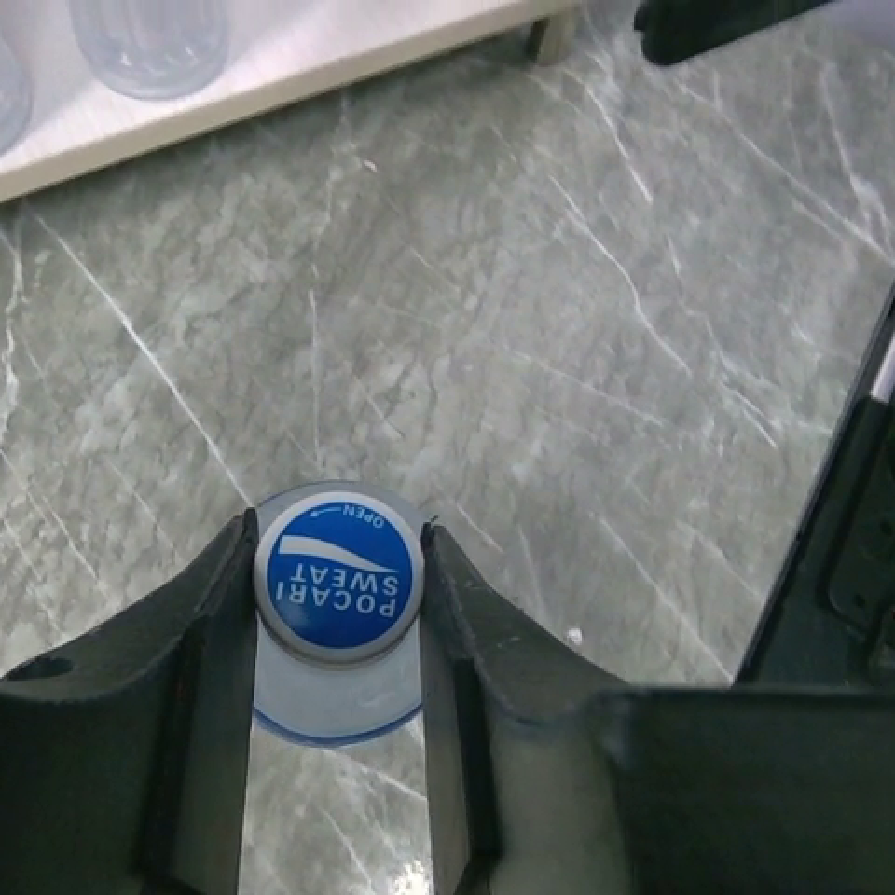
**Question:** From the camera's view, which side of the blue cap at (340, 554) should I push, left or right, to slide it away from the bottle at (150, 47)?
**Answer:** left

**Question:** Dragging a cursor across the photo from the right edge to the left edge, which would it pass first, the blue cap at (340, 554) or the bottle at (150, 47)?
**Answer:** the blue cap

**Question:** Suppose a depth-based mist overlay is applied to the picture. Which of the bottle at (150, 47) or the blue cap at (340, 554) would be hidden less by the mist?
**Answer:** the blue cap

